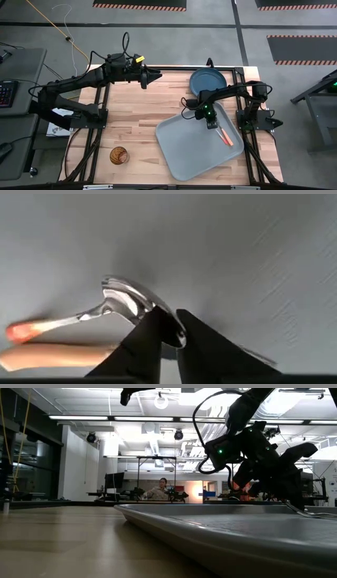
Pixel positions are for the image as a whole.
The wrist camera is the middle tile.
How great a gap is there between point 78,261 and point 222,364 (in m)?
0.086

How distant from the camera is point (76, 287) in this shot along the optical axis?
136mm

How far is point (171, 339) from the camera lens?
10.0cm

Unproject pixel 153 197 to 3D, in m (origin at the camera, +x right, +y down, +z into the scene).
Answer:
(-0.006, -0.032, 0.093)

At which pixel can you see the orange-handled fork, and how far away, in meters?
(53, 358), 0.172 meters

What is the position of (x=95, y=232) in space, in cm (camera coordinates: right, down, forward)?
(-3.1, -2.4, 11.0)

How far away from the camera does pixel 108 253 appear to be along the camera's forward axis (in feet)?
0.380

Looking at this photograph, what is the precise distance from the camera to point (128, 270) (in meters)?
0.119

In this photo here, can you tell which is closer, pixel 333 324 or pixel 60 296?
pixel 333 324

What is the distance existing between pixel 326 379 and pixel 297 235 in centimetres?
6.4

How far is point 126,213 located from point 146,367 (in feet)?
0.202

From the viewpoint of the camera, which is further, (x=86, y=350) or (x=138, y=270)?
(x=86, y=350)

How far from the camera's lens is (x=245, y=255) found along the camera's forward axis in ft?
0.327

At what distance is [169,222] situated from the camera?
9.8 cm

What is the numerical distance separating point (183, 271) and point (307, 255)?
4.5 cm

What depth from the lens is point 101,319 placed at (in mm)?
147

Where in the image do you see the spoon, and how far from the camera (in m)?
(122,301), 0.128 m

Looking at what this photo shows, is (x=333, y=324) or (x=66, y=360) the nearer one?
(x=333, y=324)

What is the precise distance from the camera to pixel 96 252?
117 millimetres
